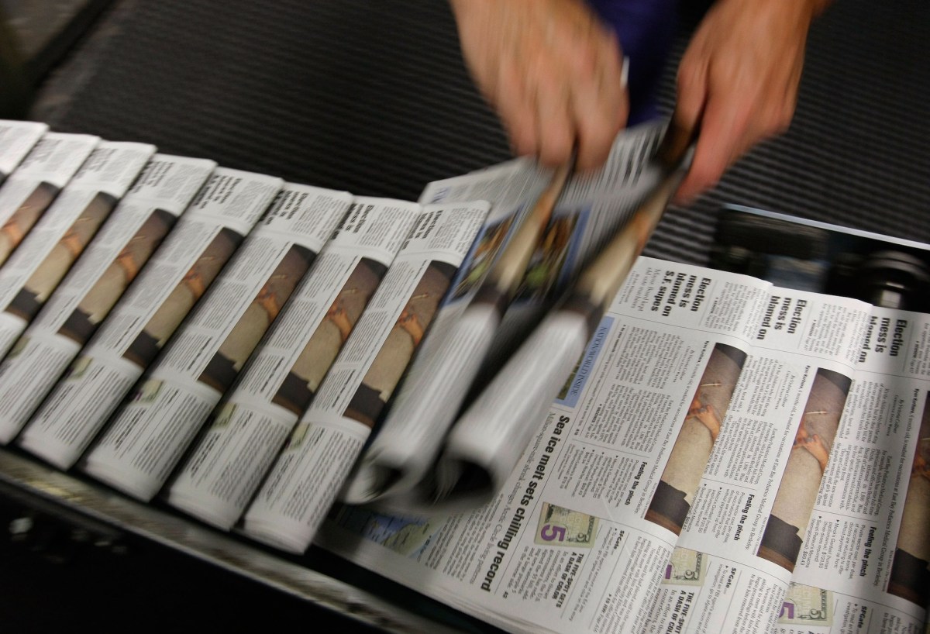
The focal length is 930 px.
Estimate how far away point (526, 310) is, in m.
0.611
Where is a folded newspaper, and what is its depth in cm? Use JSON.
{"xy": [515, 388], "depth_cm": 53.7}
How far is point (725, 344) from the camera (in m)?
0.790
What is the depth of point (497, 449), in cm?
51.4
